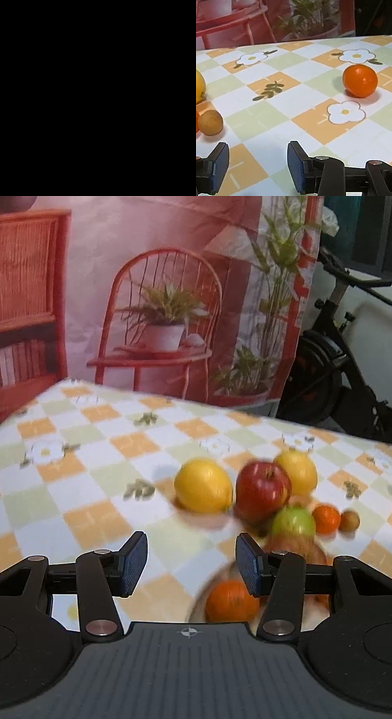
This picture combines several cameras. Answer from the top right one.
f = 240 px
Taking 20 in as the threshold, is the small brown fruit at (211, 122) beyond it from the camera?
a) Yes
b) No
b
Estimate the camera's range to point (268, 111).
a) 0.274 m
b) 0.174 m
a
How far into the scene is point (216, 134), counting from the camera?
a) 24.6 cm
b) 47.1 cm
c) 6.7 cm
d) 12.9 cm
a
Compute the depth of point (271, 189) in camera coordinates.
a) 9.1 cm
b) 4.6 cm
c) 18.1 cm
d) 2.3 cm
c
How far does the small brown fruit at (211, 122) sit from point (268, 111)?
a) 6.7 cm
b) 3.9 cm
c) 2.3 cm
a
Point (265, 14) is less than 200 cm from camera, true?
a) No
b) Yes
b
